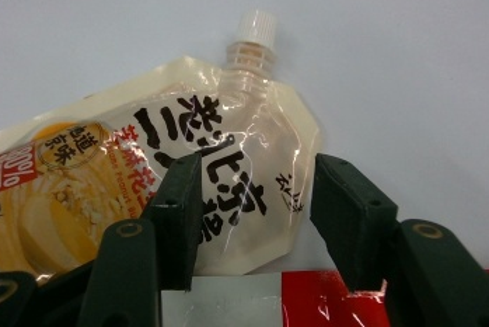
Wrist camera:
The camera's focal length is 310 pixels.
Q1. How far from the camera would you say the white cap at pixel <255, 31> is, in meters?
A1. 0.127m, roughly.

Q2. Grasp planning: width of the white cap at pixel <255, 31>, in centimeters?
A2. That'd be about 1.5cm.

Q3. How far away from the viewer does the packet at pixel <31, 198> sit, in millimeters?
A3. I'd say 105mm.

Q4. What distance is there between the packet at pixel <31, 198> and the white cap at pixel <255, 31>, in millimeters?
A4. Just about 106mm.

